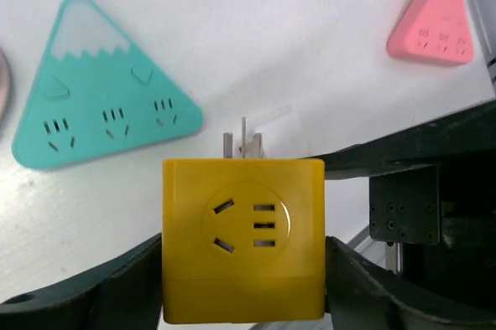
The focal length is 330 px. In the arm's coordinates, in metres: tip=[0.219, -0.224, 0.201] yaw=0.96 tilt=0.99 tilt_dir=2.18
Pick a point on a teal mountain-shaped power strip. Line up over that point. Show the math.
Teal mountain-shaped power strip: at (102, 100)
Where the gripper would land: (247, 242)
Offset right in the picture ≈ -0.058 m
Offset up in the picture ≈ 0.100 m
Picture right, in the arm's axes = (cos(yaw), sin(yaw)) = (cos(0.96), sin(0.96)) = (0.574, 0.819)
Picture up, in the arm's axes = (-sin(yaw), cos(yaw)) = (-0.819, 0.574)
Move = offset right × picture right + offset up × picture up = -0.058 × (0.574, 0.819) + 0.100 × (-0.819, 0.574) = (-0.115, 0.010) m
New position = tip + move = (0.219, -0.224) + (-0.115, 0.010) = (0.104, -0.214) m
Length of the move = √((-0.115)² + 0.010²) = 0.115 m
Already lined up (within 0.02 m)? 0.115 ≥ 0.02, so no
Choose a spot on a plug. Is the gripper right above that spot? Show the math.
Plug: at (243, 219)
Where the gripper would land: (247, 242)
Offset right in the picture ≈ -0.016 m
Offset up in the picture ≈ 0.011 m
Picture right, in the arm's axes = (cos(yaw), sin(yaw)) = (cos(0.96), sin(0.96)) = (0.574, 0.819)
Picture up, in the arm's axes = (-sin(yaw), cos(yaw)) = (-0.819, 0.574)
Move = offset right × picture right + offset up × picture up = -0.016 × (0.574, 0.819) + 0.011 × (-0.819, 0.574) = (-0.018, -0.007) m
New position = tip + move = (0.219, -0.224) + (-0.018, -0.007) = (0.201, -0.231) m
Length of the move = √((-0.018)² + (-0.007)²) = 0.019 m
Lined up (within 0.02 m)? 0.019 < 0.02, so yes
